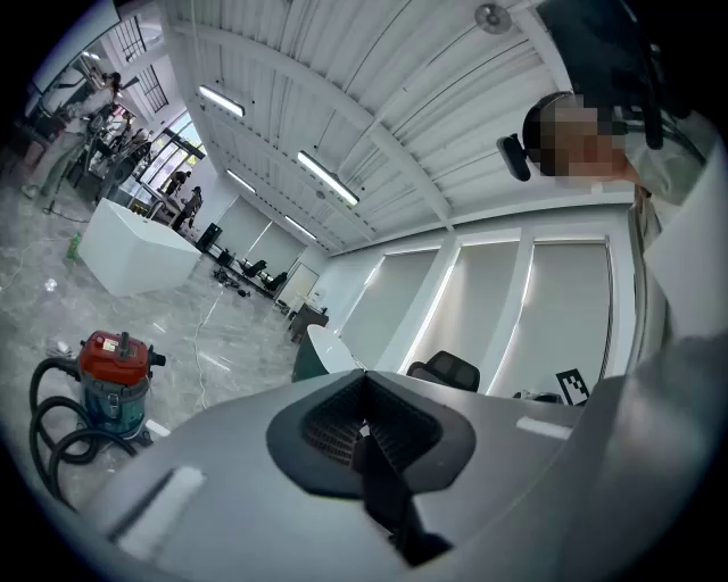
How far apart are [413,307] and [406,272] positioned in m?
0.927

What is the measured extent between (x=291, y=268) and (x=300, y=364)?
12.996ft

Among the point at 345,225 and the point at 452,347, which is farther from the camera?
the point at 345,225

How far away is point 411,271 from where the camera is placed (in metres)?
2.726

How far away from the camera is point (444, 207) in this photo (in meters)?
2.035

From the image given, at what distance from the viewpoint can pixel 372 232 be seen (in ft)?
12.218

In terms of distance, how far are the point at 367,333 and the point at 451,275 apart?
148.1 cm

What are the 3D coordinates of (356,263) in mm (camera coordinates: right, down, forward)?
(-182, -658, 4410)

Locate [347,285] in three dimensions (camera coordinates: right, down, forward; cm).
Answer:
(-37.9, -6.1, 401.6)

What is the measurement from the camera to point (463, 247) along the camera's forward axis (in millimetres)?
2116

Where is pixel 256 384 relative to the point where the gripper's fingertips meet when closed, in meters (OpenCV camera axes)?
(-1.009, 0.850, 1.223)

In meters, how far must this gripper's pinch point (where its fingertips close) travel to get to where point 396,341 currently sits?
1.915

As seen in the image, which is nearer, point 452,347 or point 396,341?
point 452,347

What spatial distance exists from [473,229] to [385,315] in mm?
1732

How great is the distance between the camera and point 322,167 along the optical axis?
2204 millimetres

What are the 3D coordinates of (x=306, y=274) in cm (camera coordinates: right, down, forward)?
(-171.9, -42.2, 502.6)

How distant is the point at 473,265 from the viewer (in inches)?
72.88

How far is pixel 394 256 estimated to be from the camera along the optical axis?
3.385m

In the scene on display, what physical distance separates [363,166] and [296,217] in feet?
10.908

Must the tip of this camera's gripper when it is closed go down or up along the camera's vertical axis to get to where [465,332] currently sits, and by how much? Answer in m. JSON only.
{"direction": "down", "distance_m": 0.382}

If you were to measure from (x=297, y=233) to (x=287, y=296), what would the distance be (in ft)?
6.511

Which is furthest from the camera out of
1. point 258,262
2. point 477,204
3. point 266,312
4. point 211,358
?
point 258,262

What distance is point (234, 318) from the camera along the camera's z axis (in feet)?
7.676

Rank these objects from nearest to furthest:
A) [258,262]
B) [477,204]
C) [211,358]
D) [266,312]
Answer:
[211,358] → [477,204] → [266,312] → [258,262]

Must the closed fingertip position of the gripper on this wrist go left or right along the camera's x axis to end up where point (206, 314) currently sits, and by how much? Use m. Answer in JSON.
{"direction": "left", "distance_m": 2.080}

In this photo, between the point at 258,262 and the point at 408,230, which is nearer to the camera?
the point at 408,230

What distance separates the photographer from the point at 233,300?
302.7 centimetres
